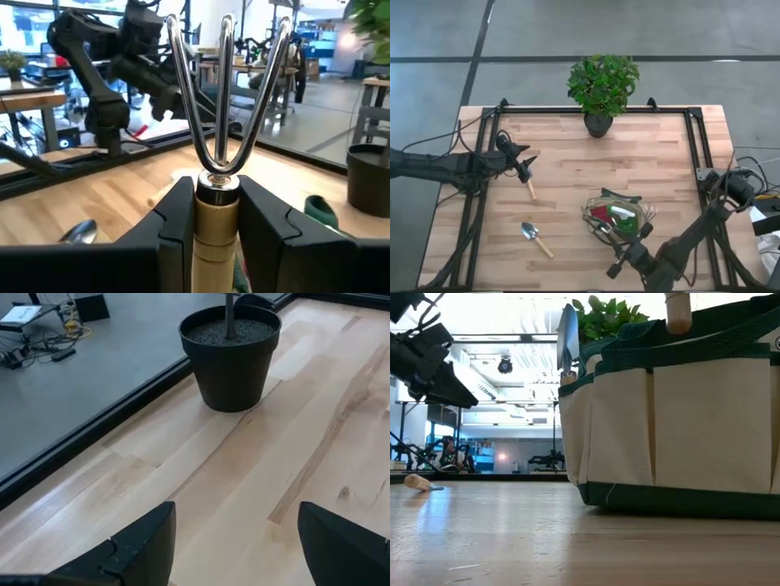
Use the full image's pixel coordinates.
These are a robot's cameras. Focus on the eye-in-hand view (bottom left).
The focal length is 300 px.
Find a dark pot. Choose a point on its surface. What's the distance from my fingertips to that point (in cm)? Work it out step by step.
Where the fingertips would meet: at (238, 514), depth ~ 11.0 cm
Dark pot: at (230, 357), depth ~ 31.9 cm
Ahead = object depth - fingertip depth = 31.9 - 11.0 = 20.9 cm
Right of the fingertips ~ 1.0 cm
Down from the fingertips ~ -13.1 cm
Total distance = sqrt(ahead**2 + right**2 + down**2) = sqrt(20.9**2 + 1.0**2 + (-13.1)**2) = 24.7 cm
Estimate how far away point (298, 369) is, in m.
0.454
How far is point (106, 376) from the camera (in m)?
2.211
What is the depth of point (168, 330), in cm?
268.5
